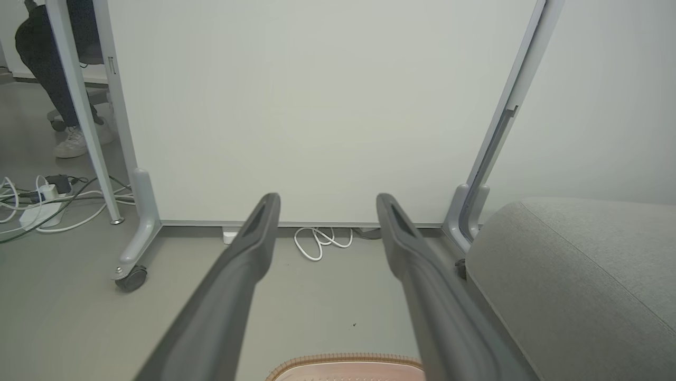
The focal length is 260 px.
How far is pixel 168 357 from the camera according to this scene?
5.0cm

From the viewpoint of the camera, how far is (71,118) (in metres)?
1.246

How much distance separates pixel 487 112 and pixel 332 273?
25.32 inches

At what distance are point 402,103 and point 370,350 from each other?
1.977 ft

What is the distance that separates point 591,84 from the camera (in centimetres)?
73.4

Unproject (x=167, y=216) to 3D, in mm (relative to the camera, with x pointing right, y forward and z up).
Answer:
(-500, 749, -103)

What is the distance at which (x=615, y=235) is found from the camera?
440mm

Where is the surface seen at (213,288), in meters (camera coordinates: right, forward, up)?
(-0.032, 0.066, -0.027)

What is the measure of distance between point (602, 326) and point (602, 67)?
74.9cm

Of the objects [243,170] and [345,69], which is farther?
[243,170]

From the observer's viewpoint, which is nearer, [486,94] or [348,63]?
[348,63]

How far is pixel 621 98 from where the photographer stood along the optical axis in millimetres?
769

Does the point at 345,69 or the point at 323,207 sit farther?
the point at 323,207

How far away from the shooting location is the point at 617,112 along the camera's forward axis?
79.2cm

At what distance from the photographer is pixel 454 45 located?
635 millimetres

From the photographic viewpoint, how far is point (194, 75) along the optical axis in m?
0.585

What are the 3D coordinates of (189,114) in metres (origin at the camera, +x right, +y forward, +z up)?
(-0.360, 0.623, 0.162)

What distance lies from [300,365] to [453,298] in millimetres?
426

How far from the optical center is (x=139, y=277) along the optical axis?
2.066 ft

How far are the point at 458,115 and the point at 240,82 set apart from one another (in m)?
0.582

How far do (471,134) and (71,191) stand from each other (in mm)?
1390
